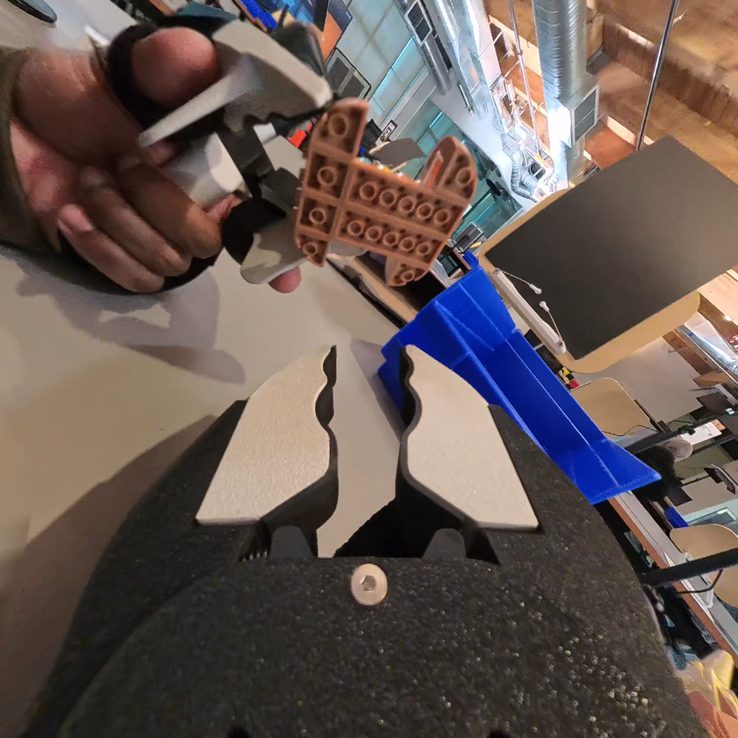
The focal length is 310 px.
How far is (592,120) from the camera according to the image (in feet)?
12.125

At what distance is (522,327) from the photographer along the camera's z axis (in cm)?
340.4

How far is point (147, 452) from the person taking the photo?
14.5 cm

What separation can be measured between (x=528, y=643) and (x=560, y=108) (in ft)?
16.812

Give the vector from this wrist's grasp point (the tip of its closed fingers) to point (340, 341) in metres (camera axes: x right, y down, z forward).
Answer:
(-0.031, -0.021, 0.195)

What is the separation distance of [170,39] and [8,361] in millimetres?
139

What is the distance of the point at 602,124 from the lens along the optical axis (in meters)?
4.437

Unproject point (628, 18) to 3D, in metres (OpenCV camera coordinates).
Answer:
(2.276, -3.072, 2.714)

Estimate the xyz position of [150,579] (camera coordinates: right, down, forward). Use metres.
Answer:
(-0.037, 0.036, 0.053)

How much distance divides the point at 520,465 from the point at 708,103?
5341mm

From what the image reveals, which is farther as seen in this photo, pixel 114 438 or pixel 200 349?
pixel 200 349

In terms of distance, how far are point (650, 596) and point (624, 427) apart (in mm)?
787

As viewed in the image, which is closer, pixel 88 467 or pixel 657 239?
pixel 88 467

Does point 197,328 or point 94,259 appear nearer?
point 94,259

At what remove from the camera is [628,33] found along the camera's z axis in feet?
10.815

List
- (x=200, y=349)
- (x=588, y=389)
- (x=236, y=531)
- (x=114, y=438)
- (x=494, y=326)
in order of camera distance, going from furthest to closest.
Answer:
1. (x=588, y=389)
2. (x=494, y=326)
3. (x=200, y=349)
4. (x=114, y=438)
5. (x=236, y=531)

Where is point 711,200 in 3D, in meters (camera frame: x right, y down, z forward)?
(0.628, -0.308, 0.568)

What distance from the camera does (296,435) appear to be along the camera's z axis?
82 mm

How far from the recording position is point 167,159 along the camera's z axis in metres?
0.152

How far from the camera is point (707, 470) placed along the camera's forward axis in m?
3.310

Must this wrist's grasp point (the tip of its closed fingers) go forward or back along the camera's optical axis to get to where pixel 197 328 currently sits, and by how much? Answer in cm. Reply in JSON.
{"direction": "forward", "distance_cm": 6.7}

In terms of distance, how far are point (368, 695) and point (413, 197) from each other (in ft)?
0.451

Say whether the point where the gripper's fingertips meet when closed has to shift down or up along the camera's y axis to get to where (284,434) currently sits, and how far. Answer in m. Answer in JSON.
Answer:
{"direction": "down", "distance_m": 0.026}

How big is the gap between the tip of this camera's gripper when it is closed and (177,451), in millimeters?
108

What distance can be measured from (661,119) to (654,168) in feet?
15.242

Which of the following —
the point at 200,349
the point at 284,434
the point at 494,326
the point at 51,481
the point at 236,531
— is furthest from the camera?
the point at 494,326

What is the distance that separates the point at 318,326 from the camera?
0.326 metres
